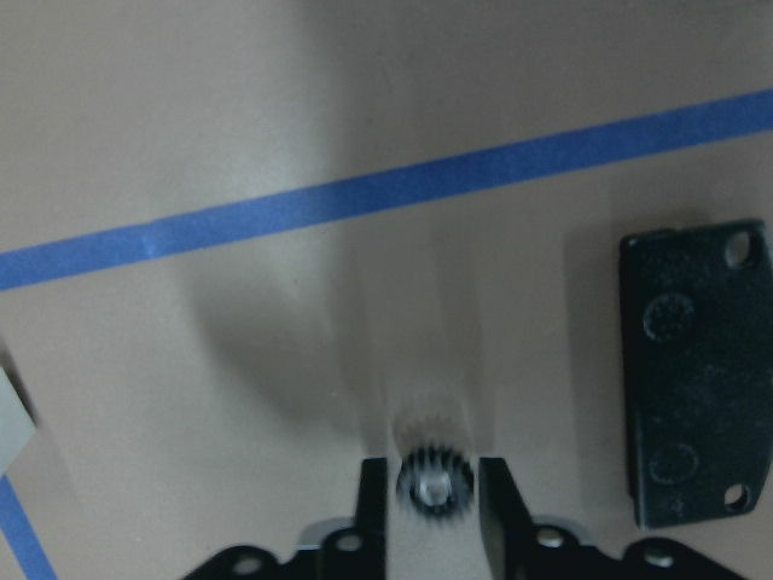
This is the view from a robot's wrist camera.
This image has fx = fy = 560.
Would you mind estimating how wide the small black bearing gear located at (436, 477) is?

2.1 centimeters

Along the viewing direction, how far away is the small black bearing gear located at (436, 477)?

15.2 centimeters

